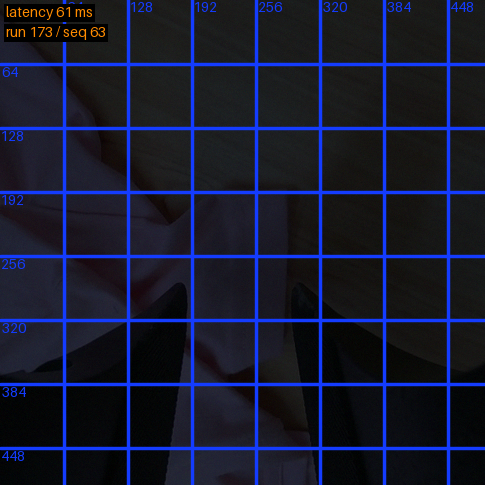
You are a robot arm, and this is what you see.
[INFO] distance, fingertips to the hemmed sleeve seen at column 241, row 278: 0.9cm
